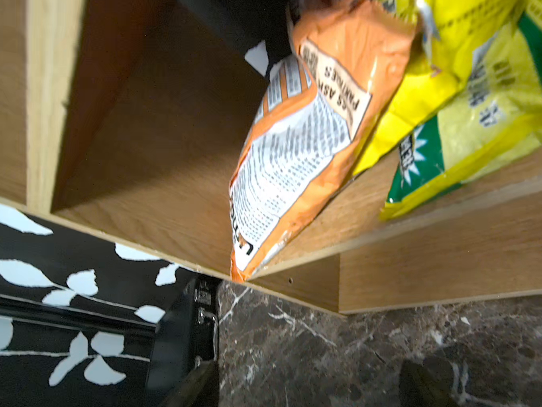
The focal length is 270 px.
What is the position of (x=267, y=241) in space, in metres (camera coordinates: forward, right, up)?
(0.197, -0.001, -0.026)

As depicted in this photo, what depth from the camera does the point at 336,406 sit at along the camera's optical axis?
29.9cm

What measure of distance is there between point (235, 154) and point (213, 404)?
0.236 meters

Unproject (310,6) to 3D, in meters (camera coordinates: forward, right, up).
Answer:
(0.155, 0.024, 0.102)

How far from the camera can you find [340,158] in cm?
13.2

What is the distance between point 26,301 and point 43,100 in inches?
32.25

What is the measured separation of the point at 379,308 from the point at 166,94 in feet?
0.994

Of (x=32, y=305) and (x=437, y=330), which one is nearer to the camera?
(x=437, y=330)

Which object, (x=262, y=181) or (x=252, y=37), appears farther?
(x=252, y=37)

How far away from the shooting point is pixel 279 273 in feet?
0.931

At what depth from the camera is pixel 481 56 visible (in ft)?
0.296

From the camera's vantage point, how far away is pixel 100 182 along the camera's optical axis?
8.39 inches

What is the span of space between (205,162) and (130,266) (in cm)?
51.1

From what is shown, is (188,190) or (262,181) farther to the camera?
(188,190)

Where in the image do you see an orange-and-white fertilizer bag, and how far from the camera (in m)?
(299, 140), 0.153 m

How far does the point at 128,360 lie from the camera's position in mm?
769

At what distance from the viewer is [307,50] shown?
14.2 centimetres

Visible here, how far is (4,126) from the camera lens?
19.4 centimetres
